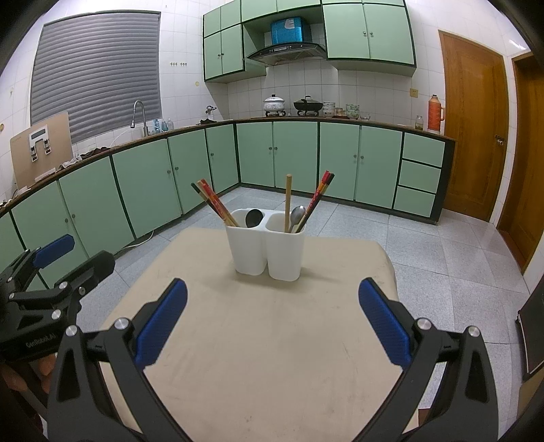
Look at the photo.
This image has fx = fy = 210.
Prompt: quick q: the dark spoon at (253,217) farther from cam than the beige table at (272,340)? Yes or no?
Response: Yes.

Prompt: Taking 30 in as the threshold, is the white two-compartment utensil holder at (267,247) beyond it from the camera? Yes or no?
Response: No.

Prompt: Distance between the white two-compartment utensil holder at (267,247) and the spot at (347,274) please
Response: 7.3 in.

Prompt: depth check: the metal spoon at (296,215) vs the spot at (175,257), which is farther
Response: The spot at (175,257).

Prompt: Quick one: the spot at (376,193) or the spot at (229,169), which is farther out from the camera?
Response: The spot at (229,169).

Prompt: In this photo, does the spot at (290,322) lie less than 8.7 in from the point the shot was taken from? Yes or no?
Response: No.

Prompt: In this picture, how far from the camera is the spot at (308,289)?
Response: 15.6 in.

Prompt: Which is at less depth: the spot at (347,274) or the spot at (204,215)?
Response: The spot at (347,274).

